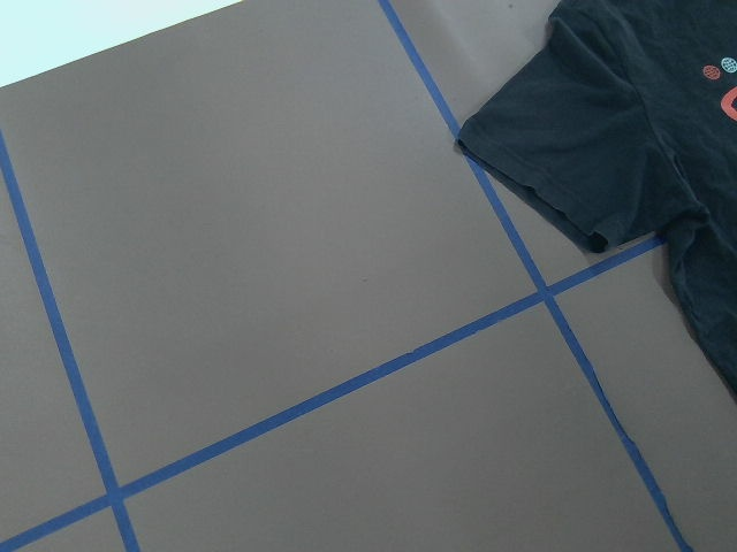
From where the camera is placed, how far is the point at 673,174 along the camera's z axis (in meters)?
0.498

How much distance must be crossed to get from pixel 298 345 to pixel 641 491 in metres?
0.313

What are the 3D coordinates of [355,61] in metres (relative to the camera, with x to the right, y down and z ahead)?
(-0.014, -0.219, 0.537)

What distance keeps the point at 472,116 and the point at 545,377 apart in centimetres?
25.5

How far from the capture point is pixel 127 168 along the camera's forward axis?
49.9cm

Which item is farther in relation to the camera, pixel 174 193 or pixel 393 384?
pixel 174 193

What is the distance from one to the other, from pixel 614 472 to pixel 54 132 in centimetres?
58.9

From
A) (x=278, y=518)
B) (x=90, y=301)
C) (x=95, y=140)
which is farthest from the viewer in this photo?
(x=95, y=140)

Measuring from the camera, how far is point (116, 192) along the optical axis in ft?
1.619

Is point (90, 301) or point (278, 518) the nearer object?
point (278, 518)

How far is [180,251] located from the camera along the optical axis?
482 millimetres

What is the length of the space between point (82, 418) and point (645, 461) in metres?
0.473

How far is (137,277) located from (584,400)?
0.405 meters

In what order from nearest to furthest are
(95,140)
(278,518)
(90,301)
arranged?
(278,518) < (90,301) < (95,140)

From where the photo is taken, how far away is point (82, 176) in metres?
0.496

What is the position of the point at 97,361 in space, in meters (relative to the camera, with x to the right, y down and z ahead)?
(-0.231, 0.070, 0.456)

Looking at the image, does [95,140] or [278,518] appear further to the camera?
[95,140]

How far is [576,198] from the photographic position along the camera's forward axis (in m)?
0.506

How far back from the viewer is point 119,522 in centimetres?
42.6

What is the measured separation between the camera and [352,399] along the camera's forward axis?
0.455 m

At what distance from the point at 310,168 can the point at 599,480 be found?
37.3 centimetres

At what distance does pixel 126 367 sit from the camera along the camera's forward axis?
0.455 m

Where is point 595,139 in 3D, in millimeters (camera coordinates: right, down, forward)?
(220, -136, 520)
